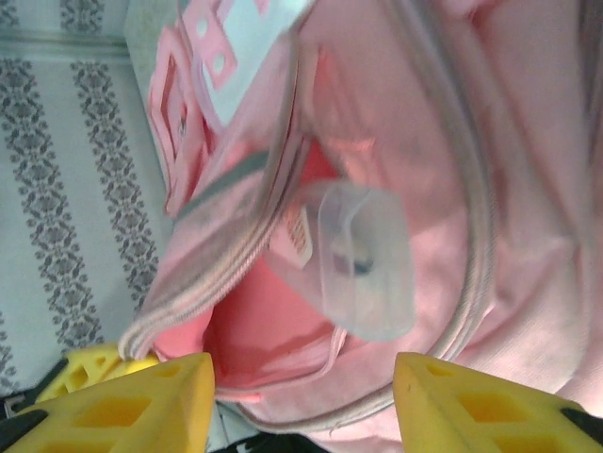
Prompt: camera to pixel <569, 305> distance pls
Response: About 12.9 cm.

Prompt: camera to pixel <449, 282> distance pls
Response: About 14.0 cm.

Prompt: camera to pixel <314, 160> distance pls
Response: About 13.9 cm.

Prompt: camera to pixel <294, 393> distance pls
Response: About 20.5 cm.

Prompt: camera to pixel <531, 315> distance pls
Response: About 13.4 cm.

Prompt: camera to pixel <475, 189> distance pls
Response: About 13.2 cm.

